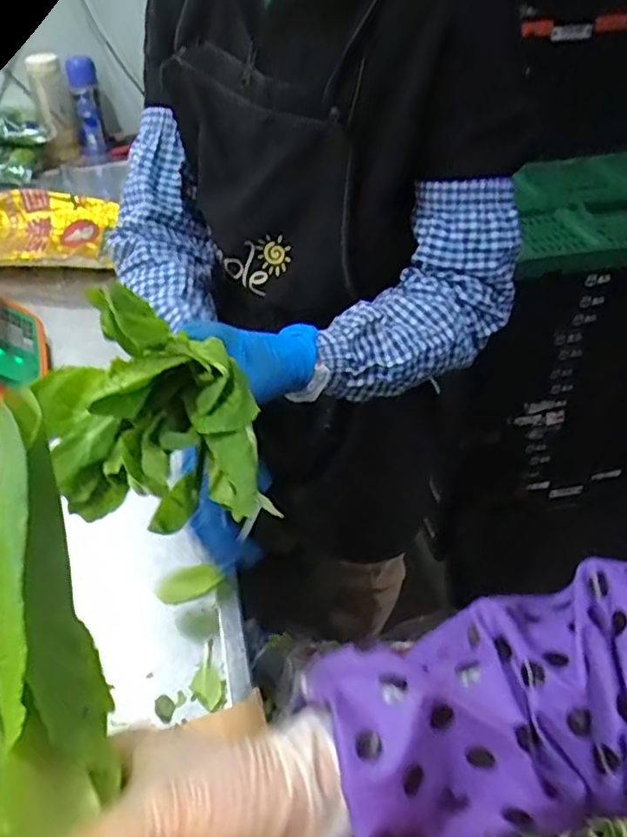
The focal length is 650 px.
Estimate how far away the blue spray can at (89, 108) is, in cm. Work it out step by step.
Opposite edges: (77, 55), (98, 162)
True span ≈ 23.3 cm
Span in pixels = √((98 - 77)² + (162 - 55)²) = 109 px
Depth = focal length · true span / span in pixels = 650 · 23.3 / 109 = 138.9 cm
